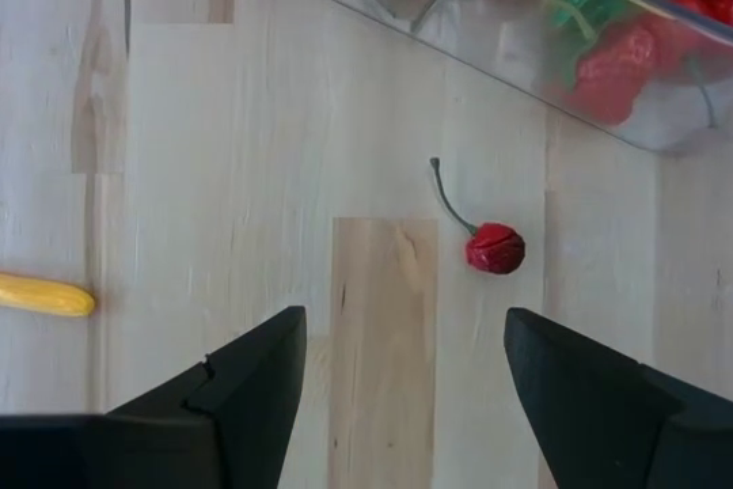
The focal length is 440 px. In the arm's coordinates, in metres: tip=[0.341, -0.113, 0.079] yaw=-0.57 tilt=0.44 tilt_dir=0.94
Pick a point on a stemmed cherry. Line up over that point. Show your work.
Stemmed cherry: pixel (492, 250)
Spot straight below the gripper: (388, 311)
Error right in the image ≈ 0.038 m
Error up in the image ≈ 0.023 m
Image right, in the arm's axes = (cos(yaw), sin(yaw)) = (cos(-0.57), sin(-0.57)) = (0.842, -0.540)
Image up, in the arm's axes = (-sin(yaw), cos(yaw)) = (0.540, 0.842)
Move = error right × image right + error up × image up = 0.038 × (0.842, -0.540) + 0.023 × (0.540, 0.842) = (0.044, -0.001) m
Target = tip + move = (0.341, -0.113) + (0.044, -0.001) = (0.385, -0.114) m
Distance to move = √(0.044² + (-0.001)²) = 0.044 m
Already lined up (within 0.02 m)? 0.044 ≥ 0.02, so no
